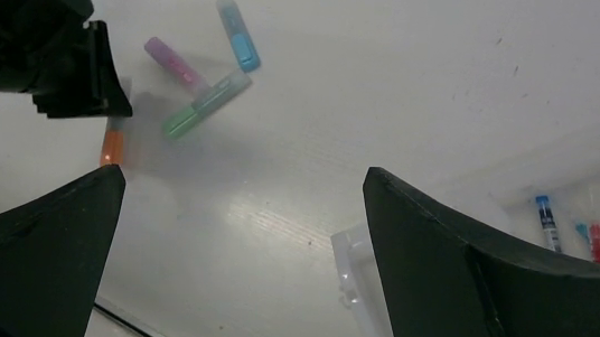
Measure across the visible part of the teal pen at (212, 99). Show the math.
Real size ≈ 11.8 cm
Endpoints: (166, 133), (246, 75)
Size in pixels = √((246 - 166)² + (133 - 75)²) = 99 px
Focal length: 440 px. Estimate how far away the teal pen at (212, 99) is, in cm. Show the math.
Depth = focal length · real size / size in pixels = 440 · 11.8 / 99 = 52.4 cm
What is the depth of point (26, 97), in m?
0.62
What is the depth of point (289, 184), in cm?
45.4
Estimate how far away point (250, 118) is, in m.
0.50
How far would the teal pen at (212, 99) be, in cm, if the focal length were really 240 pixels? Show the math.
Depth = focal length · real size / size in pixels = 240 · 11.8 / 99 = 28.6 cm
